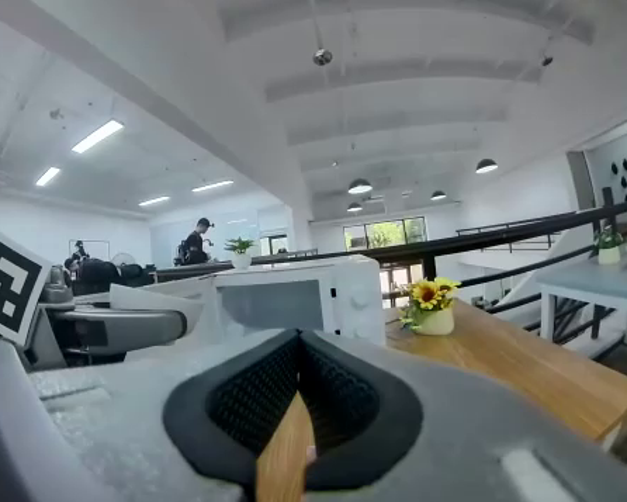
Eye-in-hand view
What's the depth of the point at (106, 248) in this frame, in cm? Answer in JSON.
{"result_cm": 423.7}
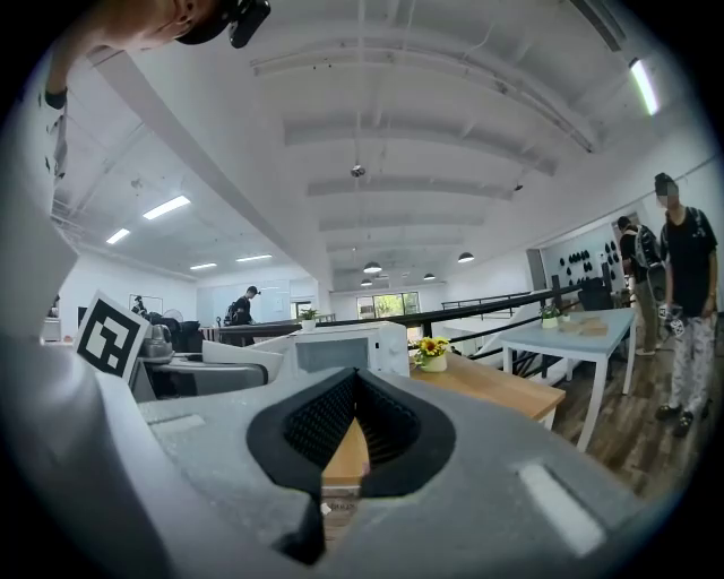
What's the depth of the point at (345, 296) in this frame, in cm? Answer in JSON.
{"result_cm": 635.4}
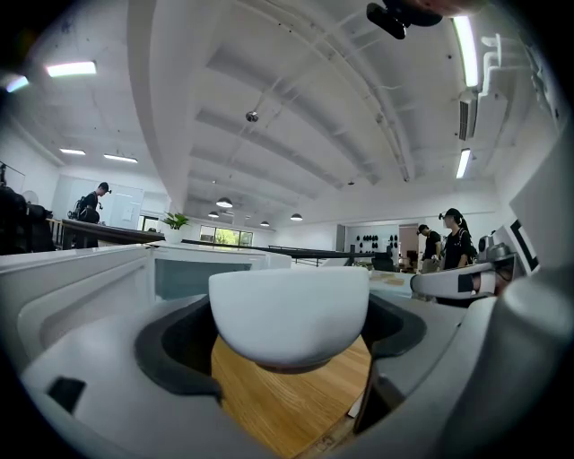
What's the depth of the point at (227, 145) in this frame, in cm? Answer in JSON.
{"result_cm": 318.4}
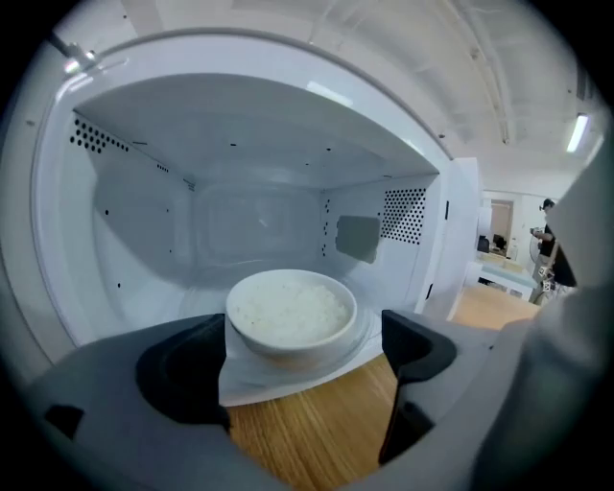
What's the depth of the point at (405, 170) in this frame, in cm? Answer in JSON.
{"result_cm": 12.7}
